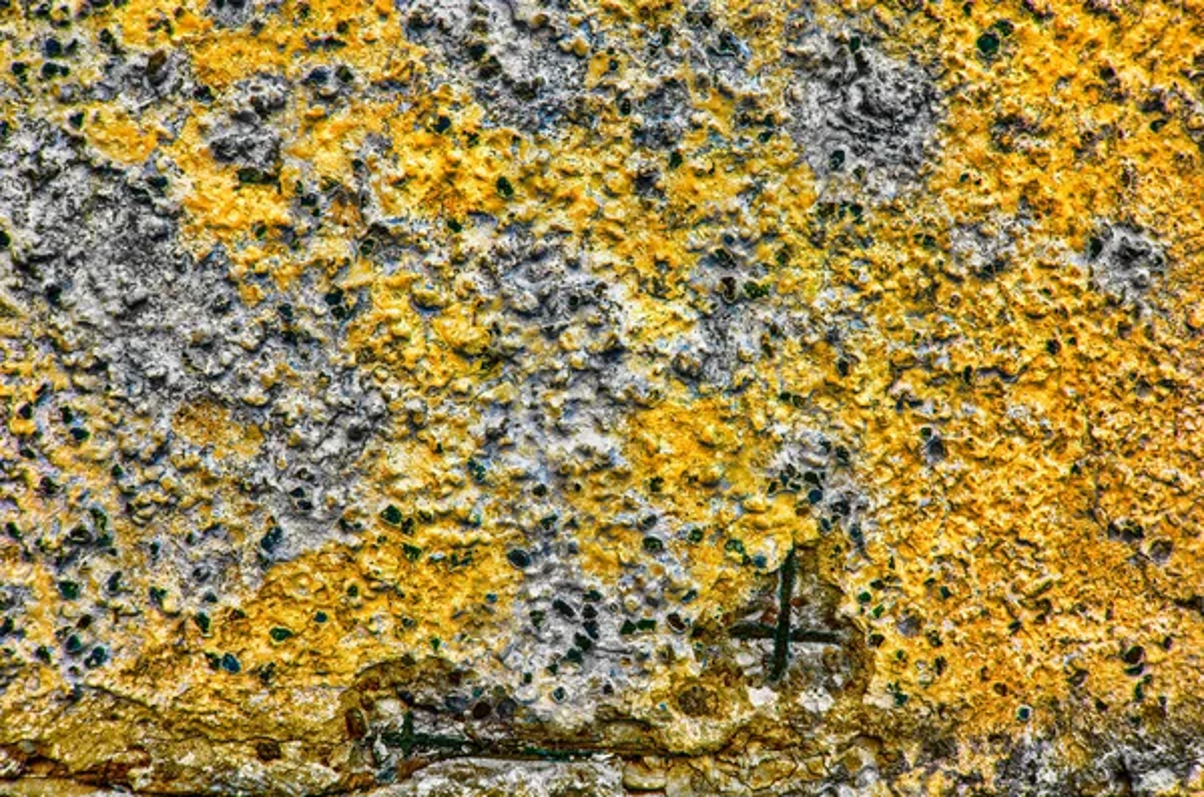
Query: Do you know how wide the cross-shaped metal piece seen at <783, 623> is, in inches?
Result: About 4.7 in across.
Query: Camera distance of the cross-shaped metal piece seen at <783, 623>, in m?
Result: Roughly 1.471 m.
